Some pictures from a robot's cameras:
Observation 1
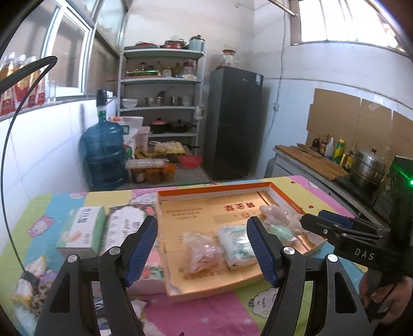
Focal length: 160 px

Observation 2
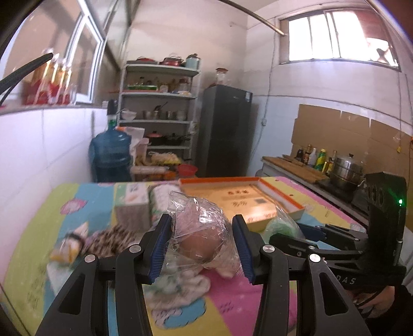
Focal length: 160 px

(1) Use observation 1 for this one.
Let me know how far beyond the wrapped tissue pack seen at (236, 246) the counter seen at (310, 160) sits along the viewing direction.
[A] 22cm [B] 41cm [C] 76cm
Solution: [C]
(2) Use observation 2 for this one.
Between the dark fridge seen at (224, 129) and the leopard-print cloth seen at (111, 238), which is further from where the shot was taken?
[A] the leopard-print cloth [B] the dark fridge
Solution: [B]
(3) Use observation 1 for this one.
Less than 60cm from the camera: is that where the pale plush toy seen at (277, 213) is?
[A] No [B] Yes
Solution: [B]
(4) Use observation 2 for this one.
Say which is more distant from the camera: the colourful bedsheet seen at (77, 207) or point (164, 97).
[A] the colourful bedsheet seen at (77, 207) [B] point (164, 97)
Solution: [B]
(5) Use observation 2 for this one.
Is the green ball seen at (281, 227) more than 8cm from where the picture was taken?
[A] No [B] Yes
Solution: [B]
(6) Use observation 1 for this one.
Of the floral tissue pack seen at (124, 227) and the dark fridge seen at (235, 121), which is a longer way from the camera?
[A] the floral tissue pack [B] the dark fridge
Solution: [B]
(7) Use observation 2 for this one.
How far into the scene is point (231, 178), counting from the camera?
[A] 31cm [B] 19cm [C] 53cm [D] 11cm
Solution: [C]
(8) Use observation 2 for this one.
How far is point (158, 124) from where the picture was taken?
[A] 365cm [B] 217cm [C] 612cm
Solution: [B]
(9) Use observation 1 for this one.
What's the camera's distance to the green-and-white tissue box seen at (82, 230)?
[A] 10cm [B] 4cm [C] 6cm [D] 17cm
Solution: [D]
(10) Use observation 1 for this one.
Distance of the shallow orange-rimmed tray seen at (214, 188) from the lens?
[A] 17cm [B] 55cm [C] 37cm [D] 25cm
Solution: [C]
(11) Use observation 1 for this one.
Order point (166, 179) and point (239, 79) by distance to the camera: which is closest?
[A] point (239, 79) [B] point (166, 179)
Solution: [B]
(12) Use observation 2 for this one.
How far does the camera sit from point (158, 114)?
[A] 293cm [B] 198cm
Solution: [B]
